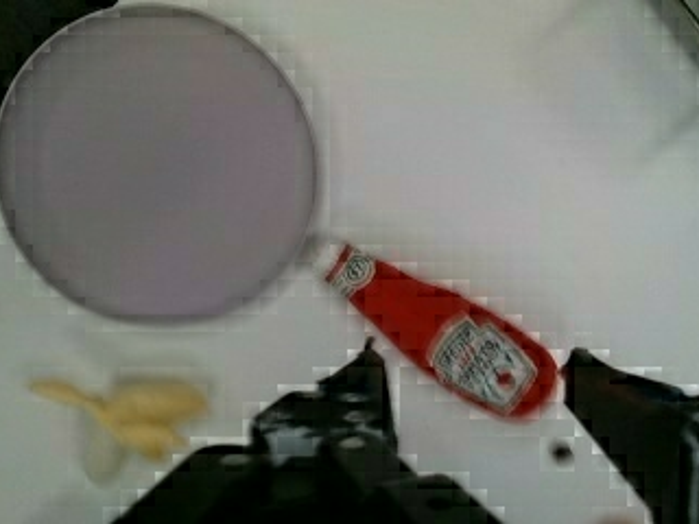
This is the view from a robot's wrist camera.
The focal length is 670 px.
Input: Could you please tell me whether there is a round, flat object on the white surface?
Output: Yes, there is.
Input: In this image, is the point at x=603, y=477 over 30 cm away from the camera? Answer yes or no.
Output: yes
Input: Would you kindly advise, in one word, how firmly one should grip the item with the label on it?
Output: Gently
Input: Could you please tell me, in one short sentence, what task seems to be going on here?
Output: The gripper seems to be reaching to pick up the red bottle.
